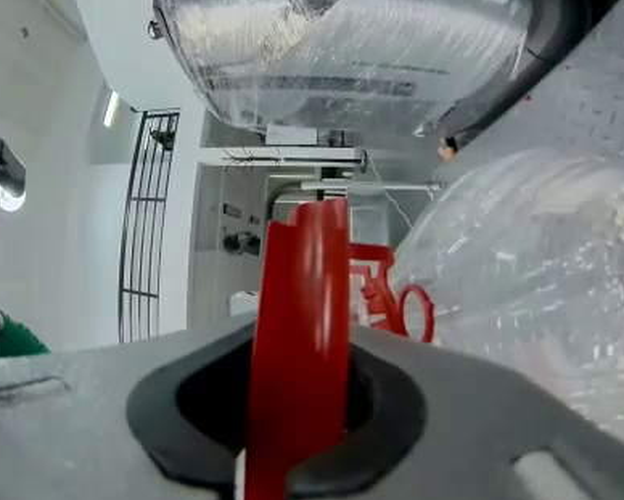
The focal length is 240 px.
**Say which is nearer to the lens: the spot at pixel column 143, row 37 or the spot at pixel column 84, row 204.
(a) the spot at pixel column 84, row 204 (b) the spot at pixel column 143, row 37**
(b) the spot at pixel column 143, row 37

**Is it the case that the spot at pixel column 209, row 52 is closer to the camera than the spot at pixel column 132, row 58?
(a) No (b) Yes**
(b) Yes

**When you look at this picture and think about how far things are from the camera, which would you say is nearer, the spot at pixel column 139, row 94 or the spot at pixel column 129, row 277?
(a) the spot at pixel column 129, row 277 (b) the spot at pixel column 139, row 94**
(b) the spot at pixel column 139, row 94

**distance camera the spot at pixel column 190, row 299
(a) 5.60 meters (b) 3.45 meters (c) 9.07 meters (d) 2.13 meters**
(b) 3.45 meters

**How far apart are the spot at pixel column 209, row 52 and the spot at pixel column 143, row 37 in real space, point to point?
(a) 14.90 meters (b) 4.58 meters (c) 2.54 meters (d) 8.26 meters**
(c) 2.54 meters

